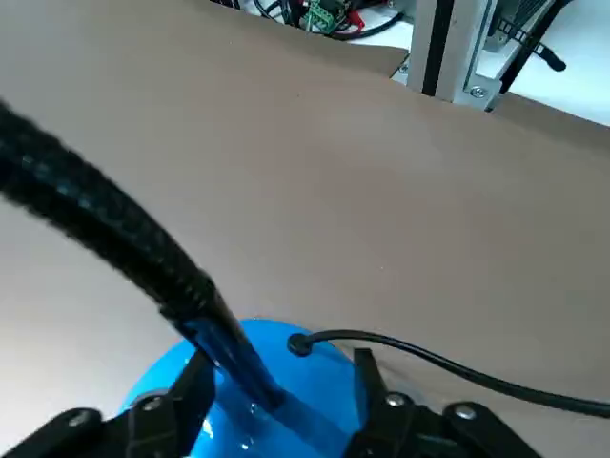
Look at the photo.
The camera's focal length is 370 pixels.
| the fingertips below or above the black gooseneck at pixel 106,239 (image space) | below |
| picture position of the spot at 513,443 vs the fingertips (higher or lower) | lower |
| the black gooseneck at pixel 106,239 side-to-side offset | left by 16 millimetres |
